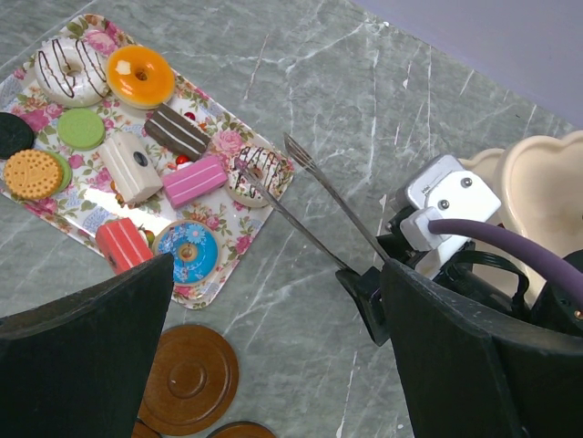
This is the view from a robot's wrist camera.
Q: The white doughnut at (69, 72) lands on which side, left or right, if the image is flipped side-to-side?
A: right
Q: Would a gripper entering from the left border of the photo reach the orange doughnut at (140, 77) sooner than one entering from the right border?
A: yes
